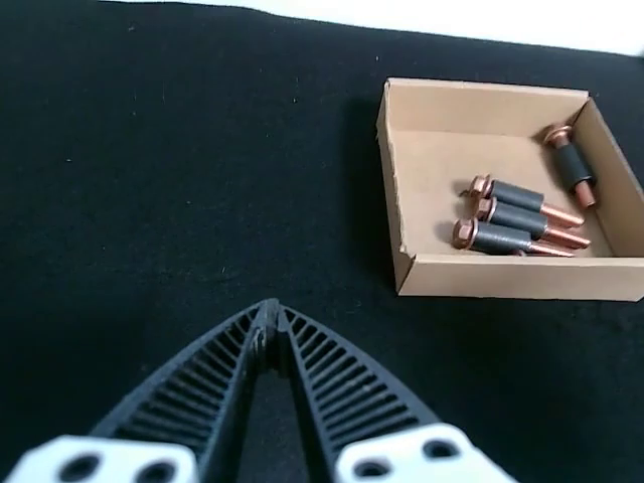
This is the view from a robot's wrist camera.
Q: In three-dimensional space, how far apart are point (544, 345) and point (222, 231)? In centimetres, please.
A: 19.6
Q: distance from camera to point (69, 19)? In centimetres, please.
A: 45.3
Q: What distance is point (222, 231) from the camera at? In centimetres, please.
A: 28.6
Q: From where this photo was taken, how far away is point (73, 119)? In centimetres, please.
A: 35.5
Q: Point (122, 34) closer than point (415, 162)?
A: No.
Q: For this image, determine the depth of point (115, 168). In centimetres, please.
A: 32.0
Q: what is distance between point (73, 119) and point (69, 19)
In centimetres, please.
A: 16.9
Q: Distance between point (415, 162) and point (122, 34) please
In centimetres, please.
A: 31.3
